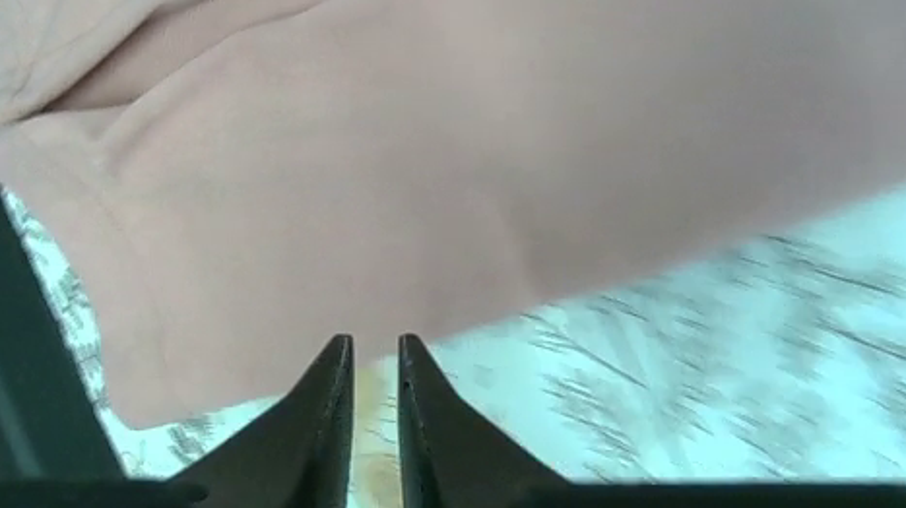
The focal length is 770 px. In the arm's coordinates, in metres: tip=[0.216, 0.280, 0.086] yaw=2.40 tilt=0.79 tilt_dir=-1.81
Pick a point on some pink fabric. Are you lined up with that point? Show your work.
Pink fabric: pixel (377, 61)
Where the gripper would land, going straight down: (492, 274)
Gap right in the picture ~ -0.036 m
Gap up in the picture ~ 0.059 m
Picture right, in the arm's axes = (cos(yaw), sin(yaw)) = (cos(2.40), sin(2.40)) = (-0.737, 0.675)
Picture up, in the arm's axes = (-sin(yaw), cos(yaw)) = (-0.675, -0.737)
Move = gap right * picture right + gap up * picture up = -0.036 * (-0.737, 0.675) + 0.059 * (-0.675, -0.737) = (-0.013, -0.068) m
Goal = tip + move = (0.216, 0.280) + (-0.013, -0.068) = (0.203, 0.212) m
Distance to move = sqrt((-0.013)**2 + (-0.068)**2) = 0.069 m
Lined up (within 0.02 m)? 0.069 >= 0.02, so no
